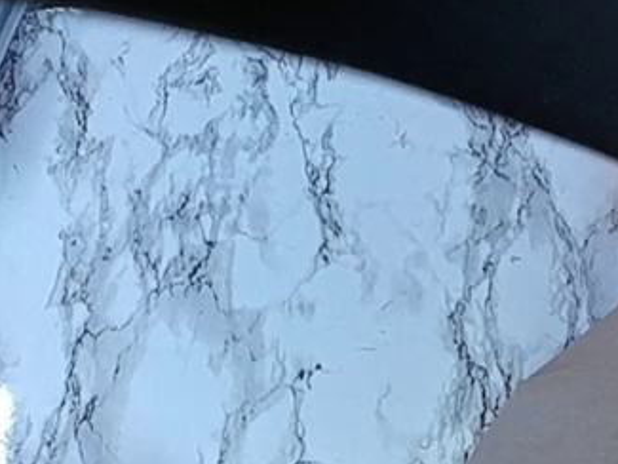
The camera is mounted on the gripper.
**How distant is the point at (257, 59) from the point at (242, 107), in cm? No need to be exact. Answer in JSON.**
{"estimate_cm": 5}

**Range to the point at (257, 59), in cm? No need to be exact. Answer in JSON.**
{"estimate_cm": 45}

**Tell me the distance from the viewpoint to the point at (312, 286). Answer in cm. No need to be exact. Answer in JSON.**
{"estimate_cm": 37}

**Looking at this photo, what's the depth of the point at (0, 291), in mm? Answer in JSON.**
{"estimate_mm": 337}

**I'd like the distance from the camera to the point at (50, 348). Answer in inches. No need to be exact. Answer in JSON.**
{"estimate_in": 13}

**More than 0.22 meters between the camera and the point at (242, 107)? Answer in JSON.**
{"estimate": true}

